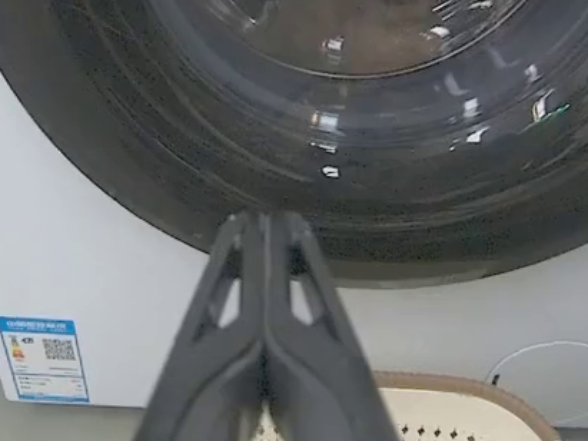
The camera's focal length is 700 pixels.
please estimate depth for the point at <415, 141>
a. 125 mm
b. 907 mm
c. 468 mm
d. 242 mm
c

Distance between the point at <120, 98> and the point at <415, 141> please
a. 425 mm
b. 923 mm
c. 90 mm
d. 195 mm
d

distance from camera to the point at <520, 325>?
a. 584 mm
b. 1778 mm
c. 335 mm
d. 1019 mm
a

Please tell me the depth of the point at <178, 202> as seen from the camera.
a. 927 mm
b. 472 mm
b

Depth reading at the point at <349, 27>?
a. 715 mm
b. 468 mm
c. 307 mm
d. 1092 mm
b

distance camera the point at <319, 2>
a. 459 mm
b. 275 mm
a

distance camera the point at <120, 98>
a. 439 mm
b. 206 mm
a

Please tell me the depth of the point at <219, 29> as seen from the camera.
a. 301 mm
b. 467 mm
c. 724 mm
b

